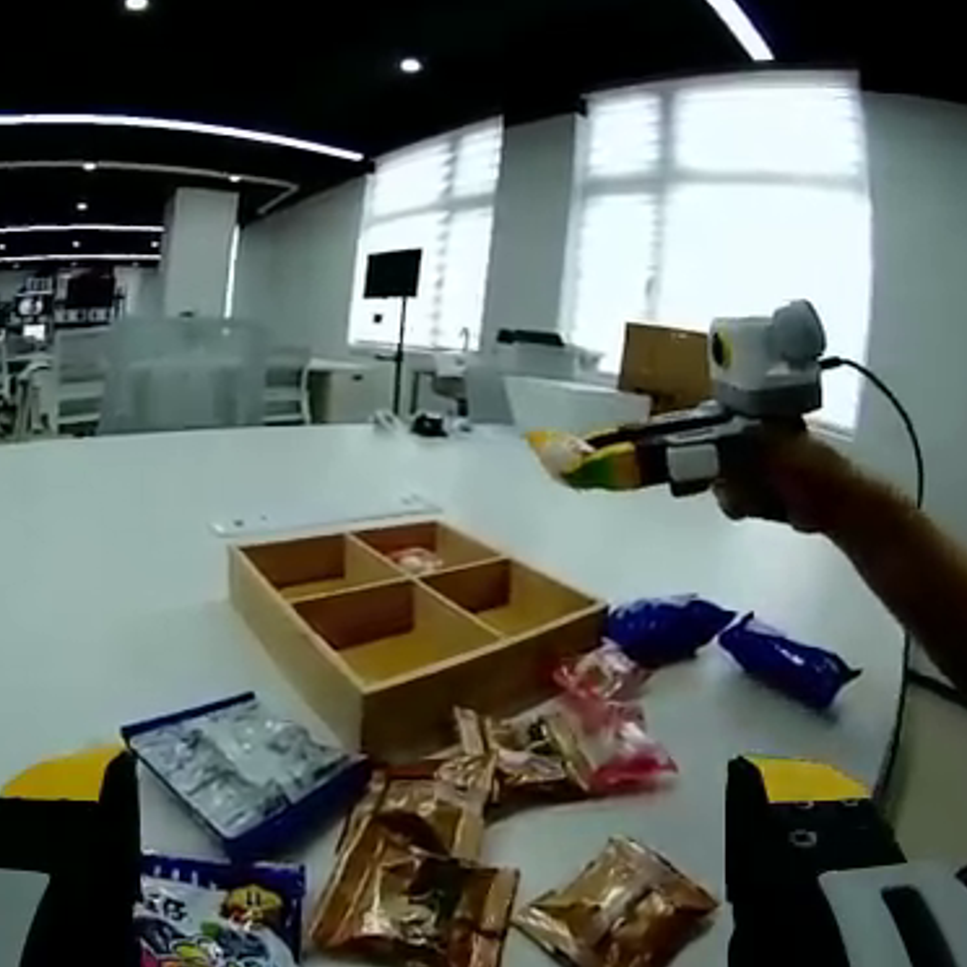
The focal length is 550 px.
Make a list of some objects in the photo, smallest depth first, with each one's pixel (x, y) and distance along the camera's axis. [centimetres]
brown snack packet: [438, 804], 21.2 cm
brown snack packet: [531, 765], 25.5 cm
dark blue snack packet: [809, 674], 31.9 cm
wooden compartment box: [386, 656], 36.3 cm
dark blue snack packet: [653, 632], 37.2 cm
cardboard box: [666, 365], 165.9 cm
office chair: [76, 383], 255.2 cm
office chair: [284, 391], 331.8 cm
black monitor: [391, 274], 367.2 cm

